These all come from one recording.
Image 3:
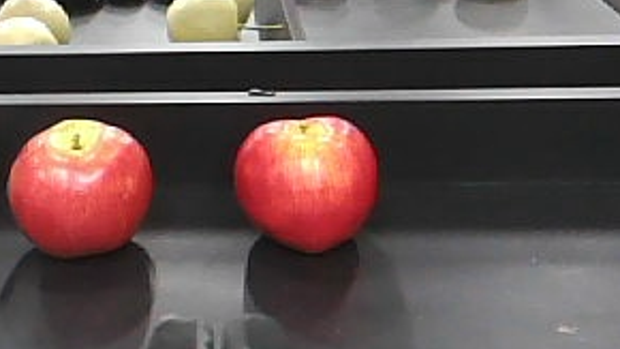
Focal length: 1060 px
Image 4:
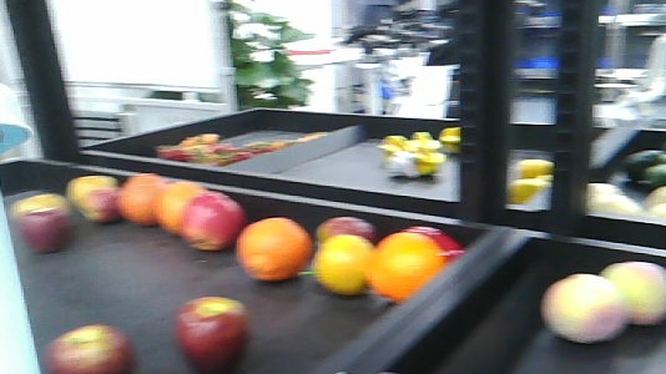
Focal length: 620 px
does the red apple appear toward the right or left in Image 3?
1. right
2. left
2. left
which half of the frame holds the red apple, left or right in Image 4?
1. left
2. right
1. left
